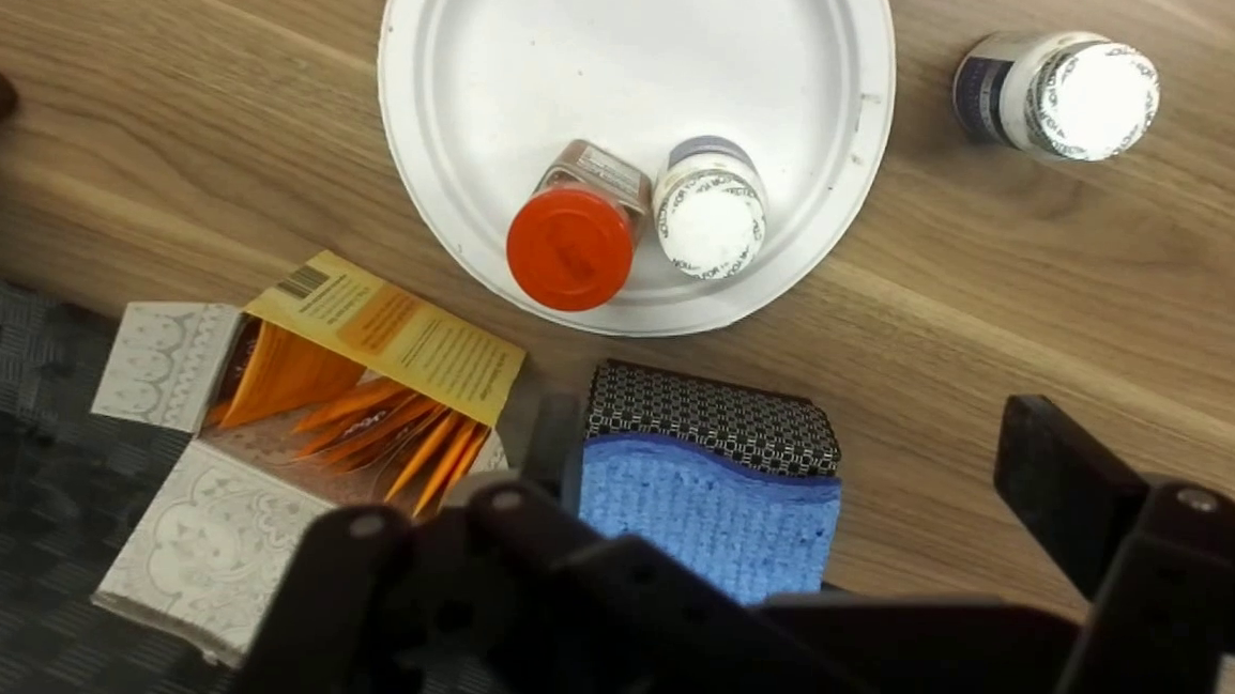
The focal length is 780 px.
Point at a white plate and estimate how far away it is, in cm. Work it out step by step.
Pixel: (634, 37)
Opposite edges: (386, 129), (887, 129)
Size in pixels = 887 - 386 = 501 px
Actual size ~ 21.7 cm
Distance from the camera = focal length * actual size / size in pixels = 780 * 21.7 / 501 = 33.8 cm
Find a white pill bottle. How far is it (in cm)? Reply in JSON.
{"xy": [1056, 91], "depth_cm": 26.8}
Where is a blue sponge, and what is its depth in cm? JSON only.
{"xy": [738, 521], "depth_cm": 33.3}
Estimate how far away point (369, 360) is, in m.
0.32
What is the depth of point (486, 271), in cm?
36.9
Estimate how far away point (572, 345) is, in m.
0.40
